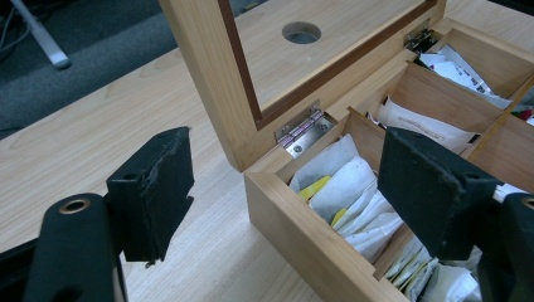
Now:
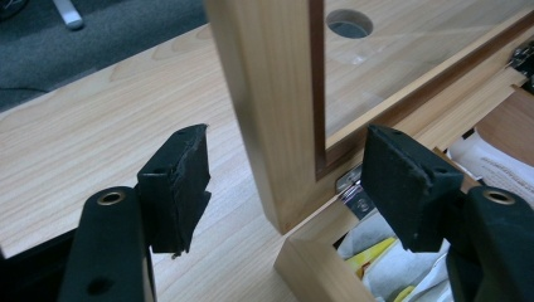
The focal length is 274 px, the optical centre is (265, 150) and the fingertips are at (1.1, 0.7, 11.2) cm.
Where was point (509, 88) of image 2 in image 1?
[404, 63]
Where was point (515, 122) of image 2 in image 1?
[416, 88]
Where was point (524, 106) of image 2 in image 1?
[418, 75]
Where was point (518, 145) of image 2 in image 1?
[421, 104]
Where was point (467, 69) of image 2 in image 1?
[367, 51]
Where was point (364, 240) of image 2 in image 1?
[307, 180]
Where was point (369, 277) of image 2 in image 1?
[312, 204]
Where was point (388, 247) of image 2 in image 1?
[326, 182]
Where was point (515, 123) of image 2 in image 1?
[416, 89]
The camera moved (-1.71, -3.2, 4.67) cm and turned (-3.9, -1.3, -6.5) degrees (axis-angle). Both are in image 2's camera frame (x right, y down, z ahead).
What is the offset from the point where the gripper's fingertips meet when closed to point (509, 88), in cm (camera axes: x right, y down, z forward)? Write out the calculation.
Match in image 1: (404, 63)
Lens distortion: small
With the camera's turn undone = (404, 63) rotated by (3.9, 1.3, 6.5) degrees = (426, 58)
Shift in x = 426 − 509 = -83 px
Pixels from centre = 426 − 265 = 161 px
Depth = (focal length × move right − pixels from centre × move ahead) ÷ shift = (274 × (-1.71) − 161 × 4.67) ÷ (-83) = (-468.54 − 751.87) ÷ (-83) = -1220.41 ÷ (-83) = 14.7 cm
Right of the camera ≈ 13.3 cm
Down from the camera ≈ -3.4 cm
From the fingertips = (right, down, depth) − fingertips = (13.3, -3.4, 14.7) − (1.1, 0.7, 11.2) = (12.2, -4.1, 3.5) cm
Between the fingers? no
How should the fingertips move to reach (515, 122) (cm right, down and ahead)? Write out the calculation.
Match in image 1: (416, 88)
Lens distortion: small
With the camera's turn undone = (416, 88) rotated by (3.9, 1.3, 6.5) degrees = (434, 86)
Shift in x = 434 − 515 = -81 px
Pixels from centre = 434 − 265 = 169 px
Depth = (focal length × move right − pixels from centre × move ahead) ÷ shift = (274 × (-1.71) − 169 × 4.67) ÷ (-81) = (-468.54 − 789.23) ÷ (-81) = -1257.77 ÷ (-81) = 15.5 cm
Right of the camera ≈ 14.3 cm
Down from the camera ≈ -1.6 cm
From the fingertips = (right, down, depth) − fingertips = (14.3, -1.6, 15.5) − (1.1, 0.7, 11.2) = (13.2, -2.3, 4.3) cm
Between the fingers? no
